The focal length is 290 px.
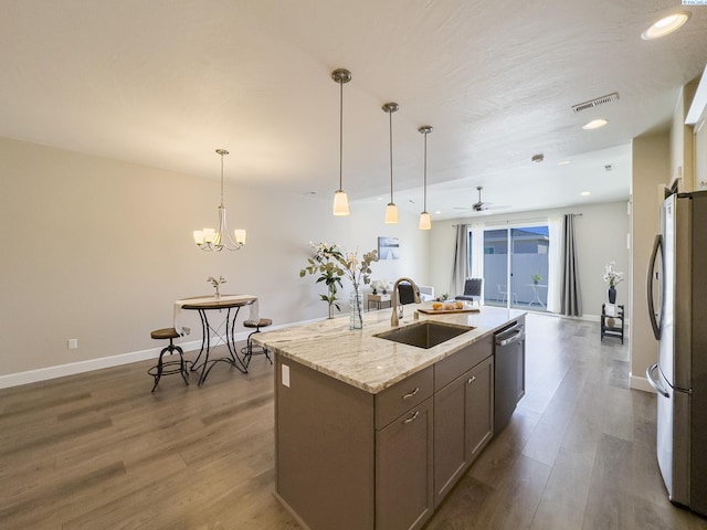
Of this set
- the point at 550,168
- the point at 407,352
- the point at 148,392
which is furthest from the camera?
the point at 550,168

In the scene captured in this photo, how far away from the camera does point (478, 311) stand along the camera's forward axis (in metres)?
2.81

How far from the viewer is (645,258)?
299 centimetres

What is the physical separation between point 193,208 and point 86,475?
3.49 meters

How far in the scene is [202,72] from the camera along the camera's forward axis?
2.03 meters

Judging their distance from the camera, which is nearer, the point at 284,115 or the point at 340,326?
the point at 340,326

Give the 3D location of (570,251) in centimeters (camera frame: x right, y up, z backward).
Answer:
(513, 33, -683)

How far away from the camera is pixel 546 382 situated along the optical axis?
3328 millimetres

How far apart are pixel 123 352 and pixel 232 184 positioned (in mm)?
2927

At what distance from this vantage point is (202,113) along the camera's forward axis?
257cm

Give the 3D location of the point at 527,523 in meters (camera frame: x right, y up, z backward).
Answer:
(0.94, -1.39, -1.56)

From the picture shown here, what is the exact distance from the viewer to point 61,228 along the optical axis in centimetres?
348

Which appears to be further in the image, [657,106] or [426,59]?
[657,106]

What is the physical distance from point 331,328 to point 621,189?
6663mm

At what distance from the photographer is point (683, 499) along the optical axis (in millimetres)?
1617

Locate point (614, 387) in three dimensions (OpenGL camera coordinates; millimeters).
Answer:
(2864, -1338, -3168)

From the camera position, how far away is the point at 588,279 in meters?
6.76

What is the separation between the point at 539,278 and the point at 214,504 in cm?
833

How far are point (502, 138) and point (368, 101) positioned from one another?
1.71m

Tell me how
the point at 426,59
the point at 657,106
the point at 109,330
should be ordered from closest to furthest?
1. the point at 426,59
2. the point at 657,106
3. the point at 109,330

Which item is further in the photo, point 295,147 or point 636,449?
point 295,147

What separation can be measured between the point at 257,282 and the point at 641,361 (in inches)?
209

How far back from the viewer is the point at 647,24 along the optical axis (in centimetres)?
162
